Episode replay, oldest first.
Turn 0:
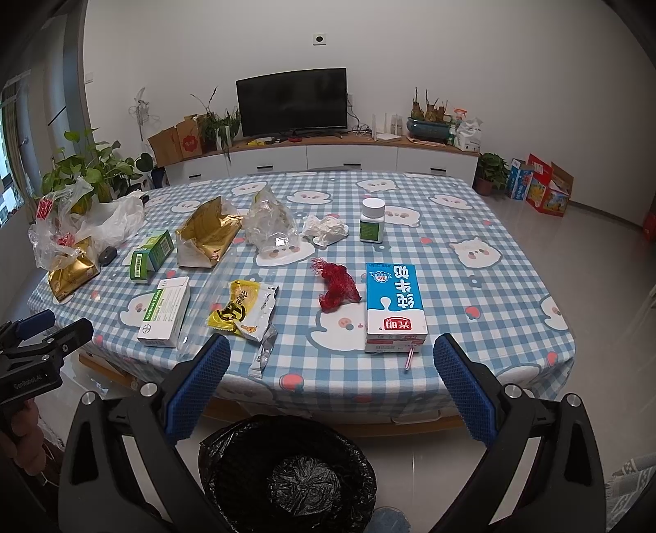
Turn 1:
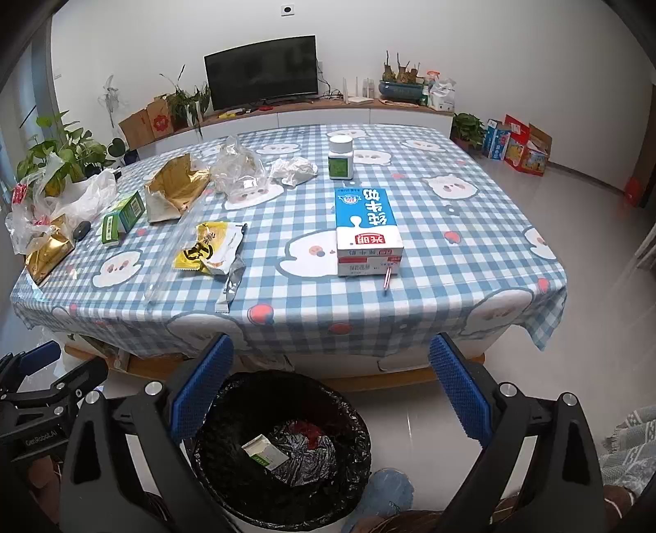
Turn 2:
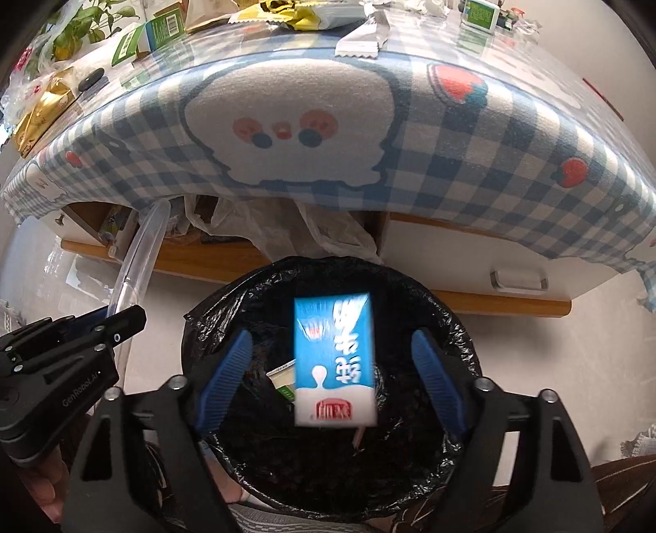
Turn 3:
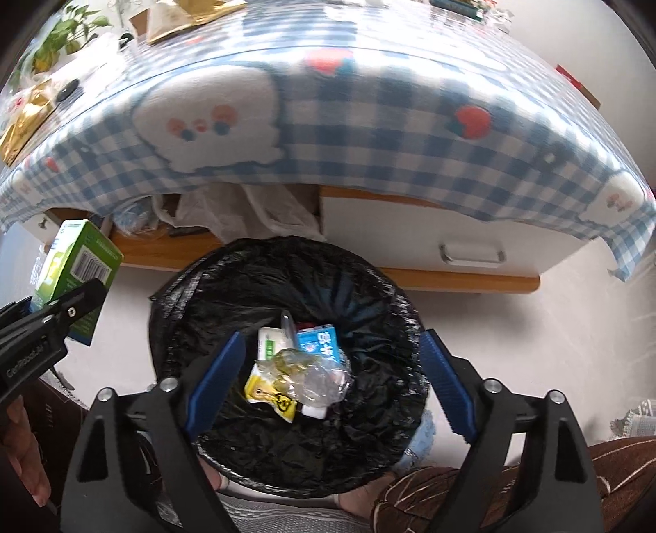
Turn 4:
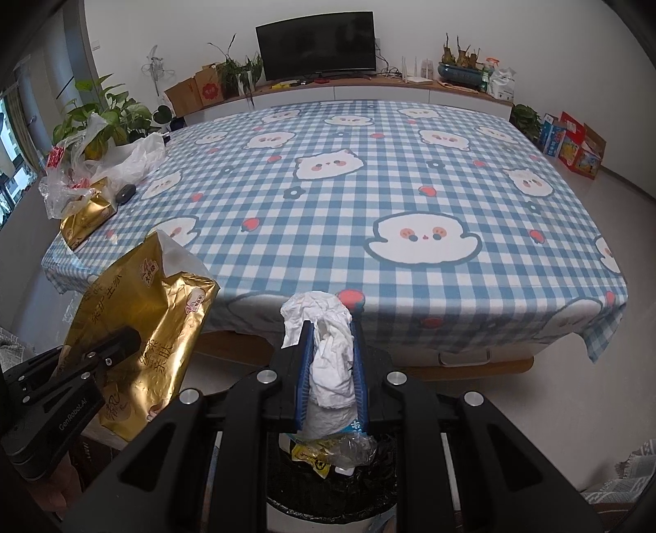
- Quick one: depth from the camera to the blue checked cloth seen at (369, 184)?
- Roughly 32cm.
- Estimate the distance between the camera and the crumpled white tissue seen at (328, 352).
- Roughly 10cm.
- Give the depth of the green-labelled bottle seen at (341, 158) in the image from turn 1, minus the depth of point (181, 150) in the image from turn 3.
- 24cm.
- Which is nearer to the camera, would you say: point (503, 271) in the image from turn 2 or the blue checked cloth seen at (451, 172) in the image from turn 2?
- The blue checked cloth seen at (451, 172) in the image from turn 2.
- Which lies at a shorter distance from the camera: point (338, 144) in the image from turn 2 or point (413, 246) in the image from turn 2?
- Point (338, 144) in the image from turn 2.
